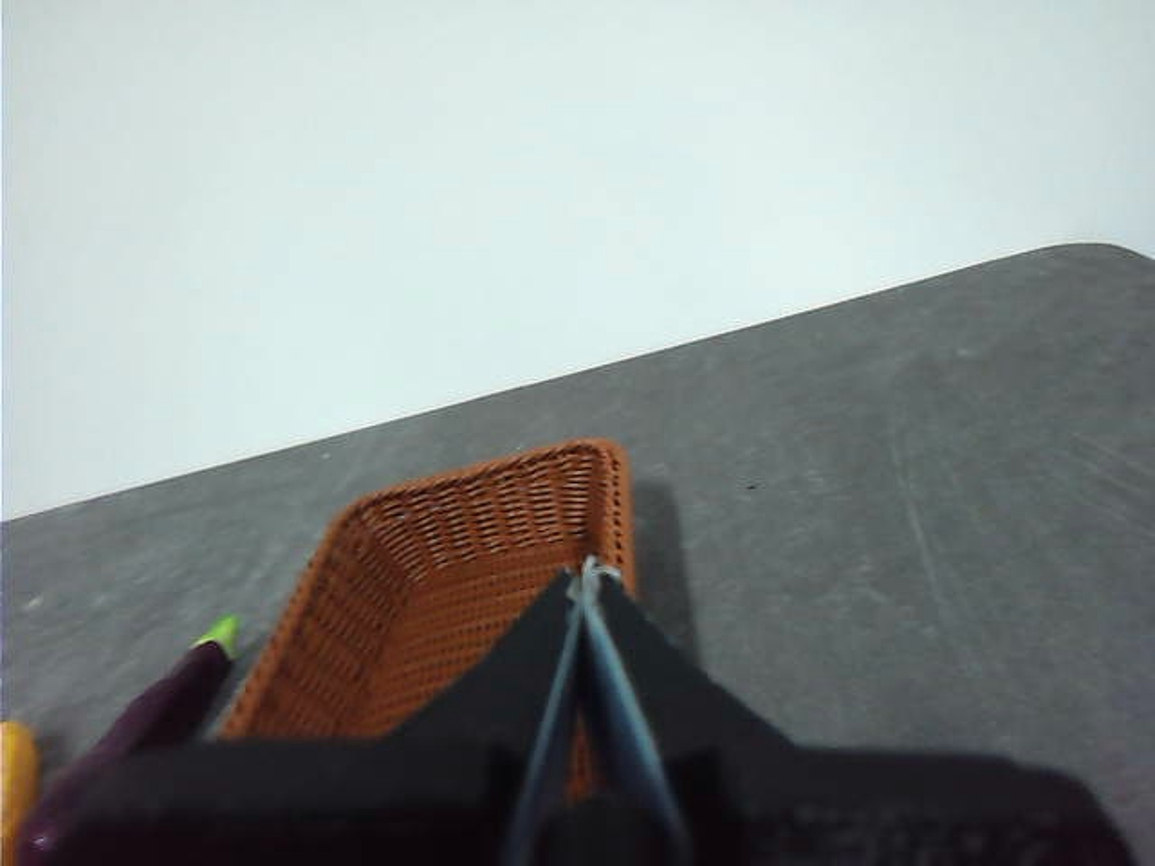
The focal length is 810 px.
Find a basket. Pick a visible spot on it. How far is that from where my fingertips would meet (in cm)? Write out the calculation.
Where the fingertips would meet: pixel (591, 587), depth ≈ 13.4 cm
Basket: pixel (452, 585), depth ≈ 50.8 cm
Forward = object depth - fingertip depth = 50.8 - 13.4 = 37.4 cm
Right of the fingertips ≈ -8.7 cm
Down from the fingertips ≈ 7.1 cm
Distance = √(forward² + right² + down²) = √(37.4² + (-8.7)² + 7.1²) = 39.0 cm
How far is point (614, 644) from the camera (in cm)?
10.0
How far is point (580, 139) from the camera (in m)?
0.69
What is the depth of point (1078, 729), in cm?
32.3
